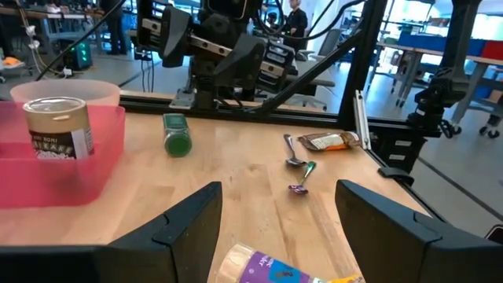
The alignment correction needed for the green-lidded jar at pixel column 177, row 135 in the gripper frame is 0.14 m to the left and 0.08 m down.
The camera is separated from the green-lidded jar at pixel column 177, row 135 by 0.42 m.
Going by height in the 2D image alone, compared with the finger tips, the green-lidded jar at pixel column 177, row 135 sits higher.
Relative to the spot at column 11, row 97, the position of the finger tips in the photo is lower.
